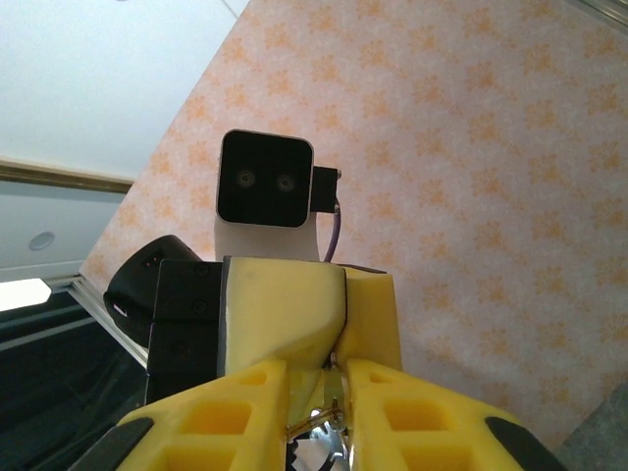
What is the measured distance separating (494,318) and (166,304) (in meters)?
0.65

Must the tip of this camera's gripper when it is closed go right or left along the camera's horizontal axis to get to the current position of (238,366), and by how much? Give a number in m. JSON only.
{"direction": "left", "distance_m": 0.020}

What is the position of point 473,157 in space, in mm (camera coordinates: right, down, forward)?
(275, -132, 676)

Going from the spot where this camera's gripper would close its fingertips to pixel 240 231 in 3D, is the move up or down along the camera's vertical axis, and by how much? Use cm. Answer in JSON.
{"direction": "up", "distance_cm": 3.6}

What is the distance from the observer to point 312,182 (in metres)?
0.19

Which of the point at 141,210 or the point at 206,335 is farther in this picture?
the point at 141,210

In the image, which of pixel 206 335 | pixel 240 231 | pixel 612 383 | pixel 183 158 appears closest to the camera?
pixel 206 335

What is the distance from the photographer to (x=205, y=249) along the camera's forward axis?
2.649 ft

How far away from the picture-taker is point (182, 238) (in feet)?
2.69

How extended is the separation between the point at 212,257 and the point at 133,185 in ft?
0.83

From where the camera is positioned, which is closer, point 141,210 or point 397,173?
point 397,173

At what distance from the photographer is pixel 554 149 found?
64.5 cm

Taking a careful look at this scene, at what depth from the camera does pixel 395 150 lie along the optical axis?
2.321 ft

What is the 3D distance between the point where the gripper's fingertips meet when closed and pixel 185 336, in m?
0.08

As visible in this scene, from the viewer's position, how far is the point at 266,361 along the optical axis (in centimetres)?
8.6

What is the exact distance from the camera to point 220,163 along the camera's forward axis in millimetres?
169

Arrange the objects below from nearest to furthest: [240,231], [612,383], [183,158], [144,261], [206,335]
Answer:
[206,335], [240,231], [144,261], [612,383], [183,158]

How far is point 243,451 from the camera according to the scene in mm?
55

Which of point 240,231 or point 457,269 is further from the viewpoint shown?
point 457,269

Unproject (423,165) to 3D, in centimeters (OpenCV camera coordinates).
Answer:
(19.2, -12.2, 69.6)

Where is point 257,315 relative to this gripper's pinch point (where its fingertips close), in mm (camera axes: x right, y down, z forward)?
(-15, -15, 2)

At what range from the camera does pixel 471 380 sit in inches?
26.82

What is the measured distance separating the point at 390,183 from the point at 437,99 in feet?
0.56

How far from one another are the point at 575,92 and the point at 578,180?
0.480ft

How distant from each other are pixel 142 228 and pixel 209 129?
0.877 ft

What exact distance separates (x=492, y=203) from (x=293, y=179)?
58.7cm

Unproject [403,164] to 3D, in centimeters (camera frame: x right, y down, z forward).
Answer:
(15.8, -12.5, 70.5)
